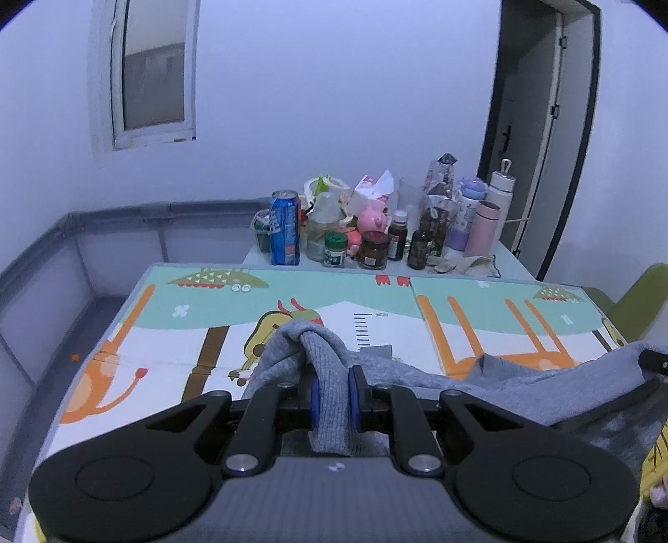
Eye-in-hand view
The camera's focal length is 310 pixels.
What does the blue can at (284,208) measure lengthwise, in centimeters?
Maybe 16.4 cm.

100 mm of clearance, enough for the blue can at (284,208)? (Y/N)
Y.

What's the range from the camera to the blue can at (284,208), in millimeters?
It's about 608 mm away.

